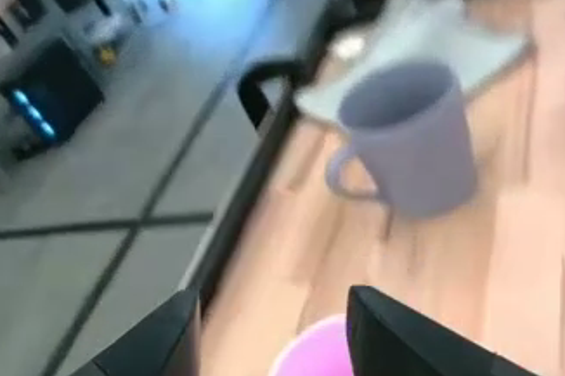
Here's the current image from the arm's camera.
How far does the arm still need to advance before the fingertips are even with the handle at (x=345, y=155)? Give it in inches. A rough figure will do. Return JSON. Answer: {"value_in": 12}
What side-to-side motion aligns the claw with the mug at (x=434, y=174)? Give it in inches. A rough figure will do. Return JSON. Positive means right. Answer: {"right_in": 6}
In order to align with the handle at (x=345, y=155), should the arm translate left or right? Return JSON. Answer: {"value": "right"}
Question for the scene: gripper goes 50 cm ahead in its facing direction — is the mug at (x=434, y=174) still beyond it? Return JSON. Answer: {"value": false}
